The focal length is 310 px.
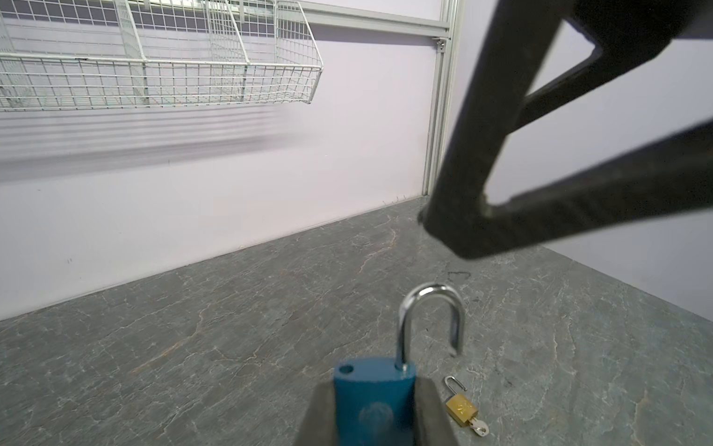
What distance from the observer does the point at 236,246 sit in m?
0.639

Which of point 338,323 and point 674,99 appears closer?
point 338,323

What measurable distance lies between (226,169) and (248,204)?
7.6 centimetres

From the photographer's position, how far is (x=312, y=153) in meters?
0.684

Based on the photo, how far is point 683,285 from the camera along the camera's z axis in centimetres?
49.2

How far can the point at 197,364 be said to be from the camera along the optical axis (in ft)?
1.260

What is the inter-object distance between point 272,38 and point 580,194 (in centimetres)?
59.8

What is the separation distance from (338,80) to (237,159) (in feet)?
0.847

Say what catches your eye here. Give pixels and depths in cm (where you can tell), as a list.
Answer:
- blue padlock (372, 408): 9.0 cm
- shackle (431, 320)

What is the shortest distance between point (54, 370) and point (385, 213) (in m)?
0.604

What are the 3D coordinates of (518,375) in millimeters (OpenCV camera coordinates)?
(194, 171, 371)

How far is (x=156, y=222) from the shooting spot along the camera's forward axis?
55.0 cm

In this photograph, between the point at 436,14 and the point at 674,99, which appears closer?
the point at 674,99

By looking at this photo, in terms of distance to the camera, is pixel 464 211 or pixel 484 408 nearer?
pixel 464 211

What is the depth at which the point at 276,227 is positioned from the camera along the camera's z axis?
682 mm

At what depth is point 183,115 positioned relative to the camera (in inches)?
20.80

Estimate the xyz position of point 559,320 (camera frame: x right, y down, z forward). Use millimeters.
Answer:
(299, 134, 452)

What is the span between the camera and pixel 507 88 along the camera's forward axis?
5.2 centimetres
